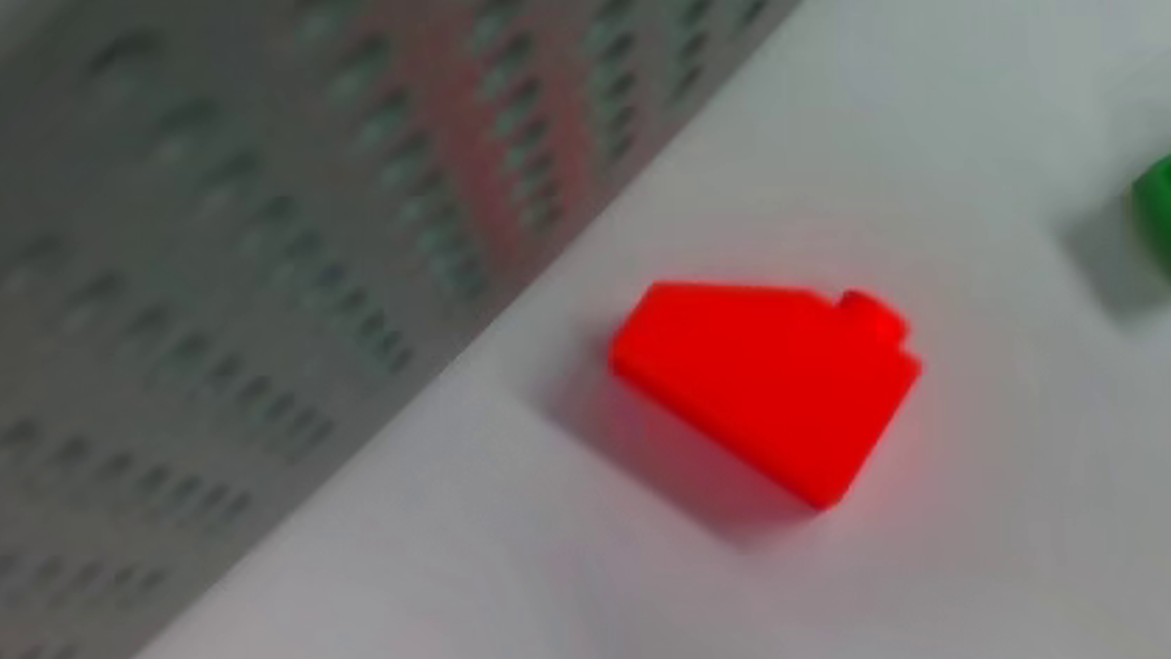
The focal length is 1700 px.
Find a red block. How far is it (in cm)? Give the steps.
Pixel: (794, 377)
Edge pixels: (664, 284), (884, 429)
Span in the image = sqrt((884 - 664)^2 + (429 - 284)^2) = 263 px
True span: about 3.0 cm
Distance = focal length * true span / span in the image = 1700 * 3.0 / 263 = 19.4 cm
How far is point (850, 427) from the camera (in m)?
0.194
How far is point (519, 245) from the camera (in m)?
0.174
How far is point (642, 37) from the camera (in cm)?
15.0
